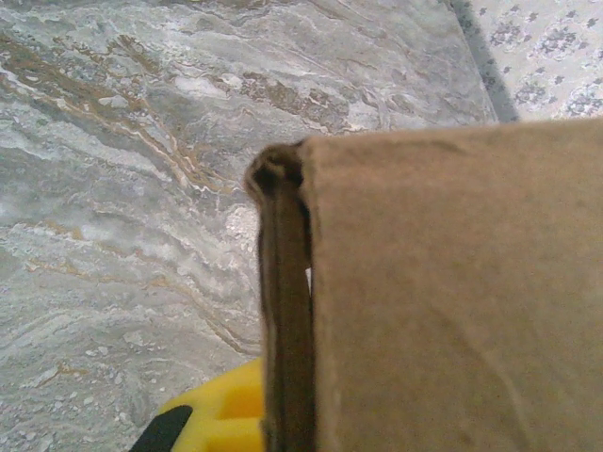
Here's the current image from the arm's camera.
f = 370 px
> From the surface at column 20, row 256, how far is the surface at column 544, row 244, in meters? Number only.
0.217
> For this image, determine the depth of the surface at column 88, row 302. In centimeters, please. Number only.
19.3
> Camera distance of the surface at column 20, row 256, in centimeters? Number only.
18.0
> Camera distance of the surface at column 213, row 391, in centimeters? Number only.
6.8
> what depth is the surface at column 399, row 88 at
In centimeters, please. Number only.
44.0
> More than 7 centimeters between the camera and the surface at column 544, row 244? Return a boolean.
False
